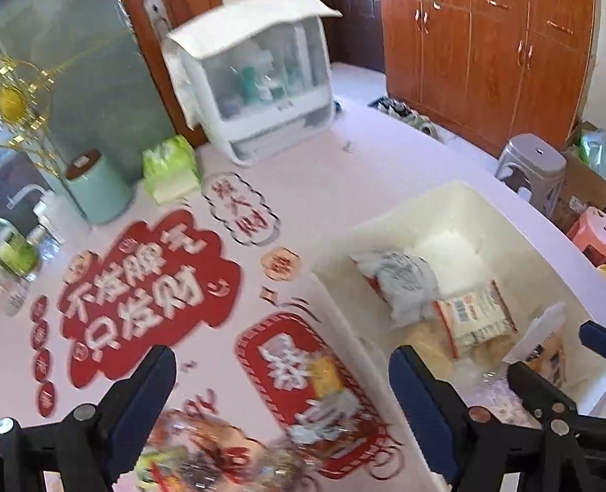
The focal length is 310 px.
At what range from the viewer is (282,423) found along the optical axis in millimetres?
297

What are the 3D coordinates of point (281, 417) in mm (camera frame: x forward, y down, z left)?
(301, 185, 20)

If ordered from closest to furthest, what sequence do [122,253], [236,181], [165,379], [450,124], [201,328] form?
[165,379] < [201,328] < [122,253] < [236,181] < [450,124]

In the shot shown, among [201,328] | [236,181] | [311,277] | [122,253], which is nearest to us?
[311,277]

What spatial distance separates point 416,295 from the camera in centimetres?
31.7

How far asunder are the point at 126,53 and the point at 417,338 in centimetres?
70.2

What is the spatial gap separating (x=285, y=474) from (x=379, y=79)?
9.730 ft

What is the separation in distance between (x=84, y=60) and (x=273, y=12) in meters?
0.378

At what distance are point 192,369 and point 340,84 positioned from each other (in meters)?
2.740

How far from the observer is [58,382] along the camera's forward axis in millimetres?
340

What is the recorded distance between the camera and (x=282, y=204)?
51.2cm

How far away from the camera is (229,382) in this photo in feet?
1.090

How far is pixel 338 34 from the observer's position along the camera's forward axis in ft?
8.889

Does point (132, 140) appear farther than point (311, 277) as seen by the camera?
Yes

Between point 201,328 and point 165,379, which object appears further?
point 201,328

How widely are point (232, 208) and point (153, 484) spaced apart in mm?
433

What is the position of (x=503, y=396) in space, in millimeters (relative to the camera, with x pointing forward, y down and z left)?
(239, 144, -204)

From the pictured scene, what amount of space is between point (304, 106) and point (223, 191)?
0.222 meters

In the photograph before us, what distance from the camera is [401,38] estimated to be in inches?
66.57

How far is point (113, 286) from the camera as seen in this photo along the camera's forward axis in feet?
1.474

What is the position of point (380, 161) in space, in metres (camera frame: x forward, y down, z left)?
(0.554, -0.157, -0.144)

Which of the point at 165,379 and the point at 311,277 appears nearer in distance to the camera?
the point at 165,379

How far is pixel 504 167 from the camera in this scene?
45.41 inches
